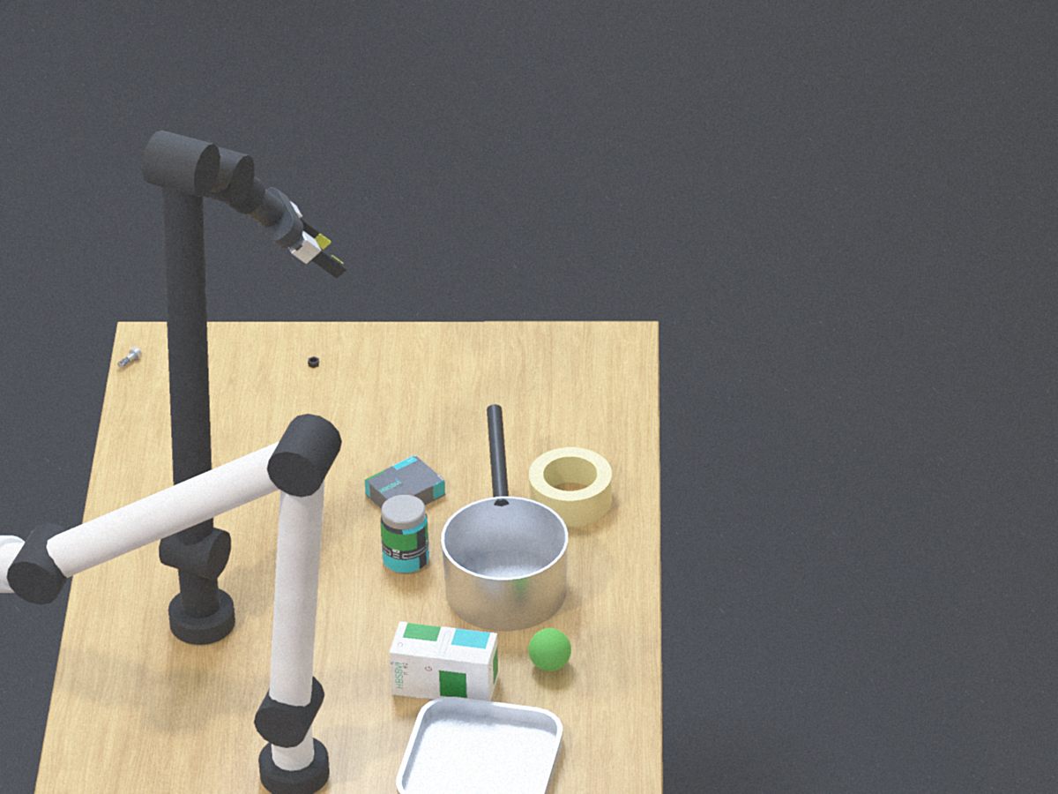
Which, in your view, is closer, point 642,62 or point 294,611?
point 294,611

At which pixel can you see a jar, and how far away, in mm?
[404,534], 5029 mm

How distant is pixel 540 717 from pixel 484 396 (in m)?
0.692

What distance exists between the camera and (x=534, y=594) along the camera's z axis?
195.04 inches

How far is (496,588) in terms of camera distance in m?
4.934

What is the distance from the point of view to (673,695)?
19.577ft

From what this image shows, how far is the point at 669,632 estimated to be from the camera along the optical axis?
608.5 cm

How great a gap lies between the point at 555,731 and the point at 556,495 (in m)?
0.426

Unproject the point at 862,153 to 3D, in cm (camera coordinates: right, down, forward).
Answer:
(64.0, -46.8, 713.7)

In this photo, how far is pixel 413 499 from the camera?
16.583ft

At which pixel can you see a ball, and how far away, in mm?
(549, 649), 4884 mm

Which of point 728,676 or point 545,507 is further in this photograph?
point 728,676

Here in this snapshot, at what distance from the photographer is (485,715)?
485.1cm

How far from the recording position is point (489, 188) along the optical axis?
23.190 feet

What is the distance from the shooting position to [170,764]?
4798mm

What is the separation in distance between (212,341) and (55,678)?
74.1 cm

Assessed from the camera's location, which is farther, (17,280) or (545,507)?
(17,280)

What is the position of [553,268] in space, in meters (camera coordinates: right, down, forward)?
(0.045, -0.237, 6.866)

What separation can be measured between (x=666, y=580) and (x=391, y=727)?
1.408 meters
